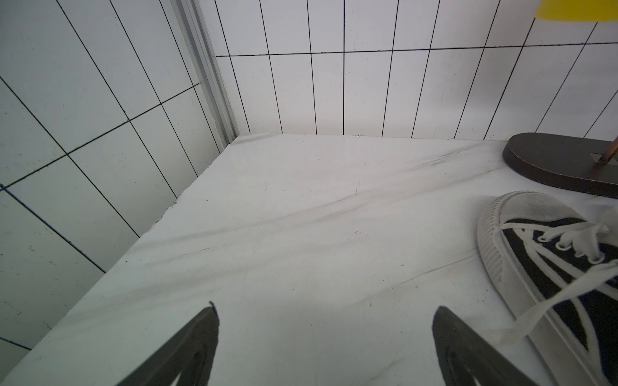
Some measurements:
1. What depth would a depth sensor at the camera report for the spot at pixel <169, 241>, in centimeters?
25.1
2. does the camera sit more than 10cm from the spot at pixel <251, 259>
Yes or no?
Yes
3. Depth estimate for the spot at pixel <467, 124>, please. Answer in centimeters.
39.6
